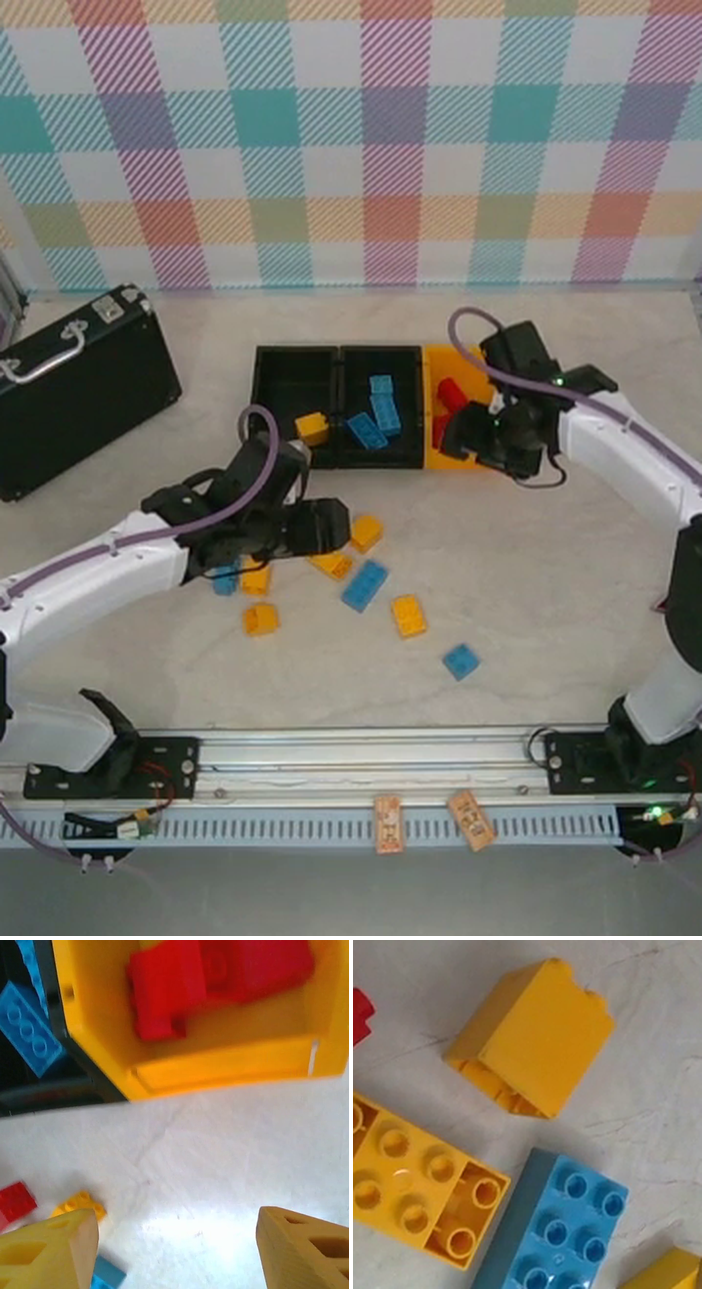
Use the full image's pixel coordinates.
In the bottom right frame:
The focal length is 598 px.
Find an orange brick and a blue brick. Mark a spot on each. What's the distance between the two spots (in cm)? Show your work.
Orange brick: at (393, 1175), depth ≈ 17.1 cm
Blue brick: at (546, 1256), depth ≈ 19.2 cm
Gap across the image ≈ 5.5 cm
Depth gap = 19.2 − 17.1 = 2.1 cm
Straight-line distance = √(gap across the image² + depth gap²) = √(5.5² + 2.1²) = 5.9 cm
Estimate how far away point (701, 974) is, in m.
0.245
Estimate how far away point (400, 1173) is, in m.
0.172
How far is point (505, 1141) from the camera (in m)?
0.207
